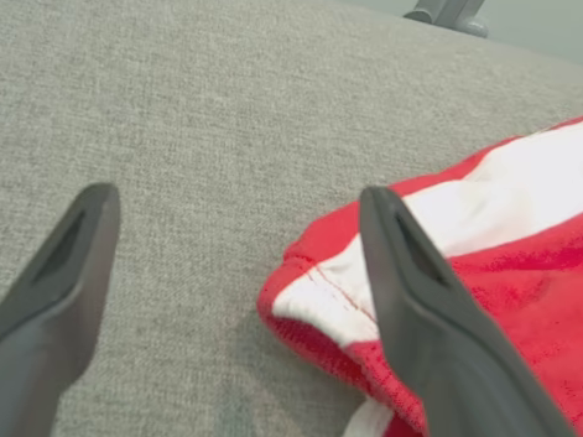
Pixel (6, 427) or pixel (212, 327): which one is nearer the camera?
Pixel (6, 427).
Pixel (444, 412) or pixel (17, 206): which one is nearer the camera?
Pixel (444, 412).
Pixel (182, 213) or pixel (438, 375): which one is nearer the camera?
Pixel (438, 375).
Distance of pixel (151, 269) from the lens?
16.3 cm.
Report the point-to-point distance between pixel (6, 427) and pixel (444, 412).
5.1 cm.
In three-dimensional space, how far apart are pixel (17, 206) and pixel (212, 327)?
6.4 cm.
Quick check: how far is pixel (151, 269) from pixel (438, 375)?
10.1 cm.
